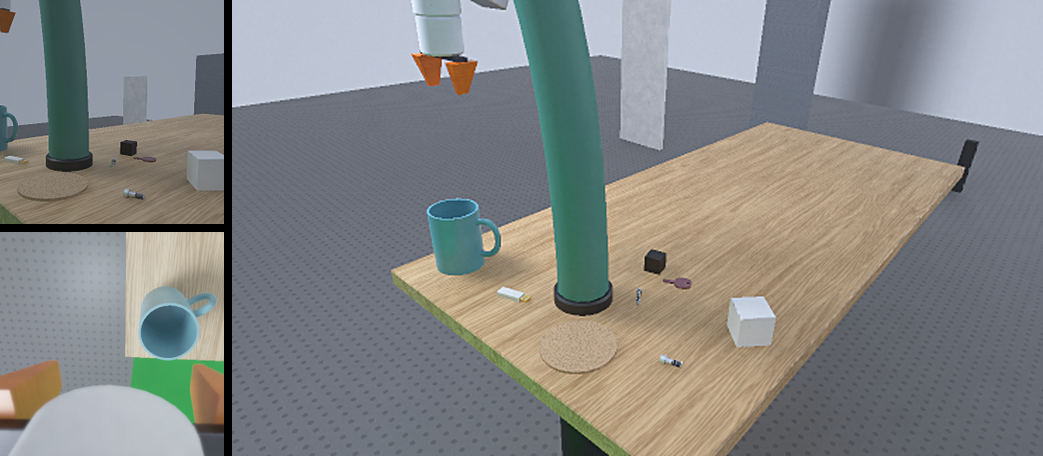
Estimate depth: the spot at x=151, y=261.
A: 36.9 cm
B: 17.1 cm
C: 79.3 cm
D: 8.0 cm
A
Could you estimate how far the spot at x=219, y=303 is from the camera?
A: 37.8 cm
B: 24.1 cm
A
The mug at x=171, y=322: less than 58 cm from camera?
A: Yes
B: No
A
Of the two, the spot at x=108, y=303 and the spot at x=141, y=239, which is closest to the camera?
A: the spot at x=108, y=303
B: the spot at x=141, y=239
B
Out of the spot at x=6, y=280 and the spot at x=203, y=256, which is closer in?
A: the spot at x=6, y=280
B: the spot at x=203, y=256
B
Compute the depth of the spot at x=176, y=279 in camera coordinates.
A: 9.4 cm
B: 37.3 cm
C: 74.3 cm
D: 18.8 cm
B
